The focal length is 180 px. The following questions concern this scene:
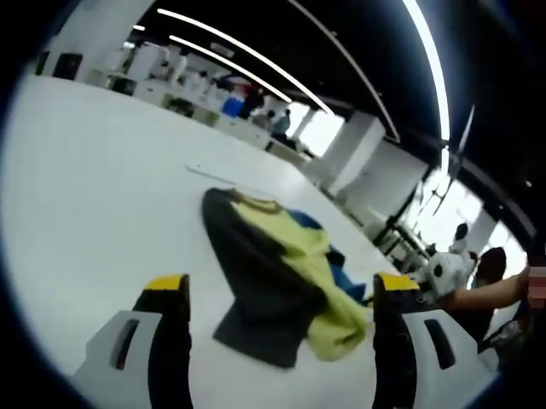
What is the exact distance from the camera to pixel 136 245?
0.486ft

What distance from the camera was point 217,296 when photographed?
167mm

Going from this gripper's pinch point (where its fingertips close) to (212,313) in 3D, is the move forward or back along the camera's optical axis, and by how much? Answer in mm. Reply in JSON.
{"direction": "forward", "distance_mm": 21}

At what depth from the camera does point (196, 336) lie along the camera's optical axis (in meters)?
0.11

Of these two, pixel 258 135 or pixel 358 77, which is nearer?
pixel 258 135

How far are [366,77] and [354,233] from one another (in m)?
3.12

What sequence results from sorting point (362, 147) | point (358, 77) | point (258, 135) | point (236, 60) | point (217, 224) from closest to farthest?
point (217, 224) < point (258, 135) < point (358, 77) < point (362, 147) < point (236, 60)

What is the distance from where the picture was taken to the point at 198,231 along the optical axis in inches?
9.22

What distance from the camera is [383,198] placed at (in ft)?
13.20

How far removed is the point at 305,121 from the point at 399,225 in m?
5.60

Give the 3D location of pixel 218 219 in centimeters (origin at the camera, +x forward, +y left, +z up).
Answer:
(24.4, 8.6, -2.7)

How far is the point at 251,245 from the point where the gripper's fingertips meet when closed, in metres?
0.11

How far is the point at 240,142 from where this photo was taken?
91.1 cm

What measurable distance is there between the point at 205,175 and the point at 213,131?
52.2 centimetres

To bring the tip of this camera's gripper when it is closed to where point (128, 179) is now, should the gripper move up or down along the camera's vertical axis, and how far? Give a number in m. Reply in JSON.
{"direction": "up", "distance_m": 0.083}

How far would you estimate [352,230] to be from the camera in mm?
709

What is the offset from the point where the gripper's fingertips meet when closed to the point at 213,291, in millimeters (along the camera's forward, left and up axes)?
(45, 70, -50)

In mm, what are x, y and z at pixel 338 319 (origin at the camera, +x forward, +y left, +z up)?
(189, -75, -156)

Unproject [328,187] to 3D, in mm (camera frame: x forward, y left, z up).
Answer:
(3941, -1084, 288)

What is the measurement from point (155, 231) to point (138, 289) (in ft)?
0.28

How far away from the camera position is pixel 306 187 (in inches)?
34.79

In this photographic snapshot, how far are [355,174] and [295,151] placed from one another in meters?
2.23

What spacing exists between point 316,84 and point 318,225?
201.07 inches

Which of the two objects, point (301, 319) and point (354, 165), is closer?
point (301, 319)

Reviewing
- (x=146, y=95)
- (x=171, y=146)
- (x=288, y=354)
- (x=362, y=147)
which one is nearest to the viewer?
(x=288, y=354)

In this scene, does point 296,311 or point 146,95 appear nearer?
point 296,311

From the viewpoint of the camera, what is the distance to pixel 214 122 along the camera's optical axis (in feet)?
6.88
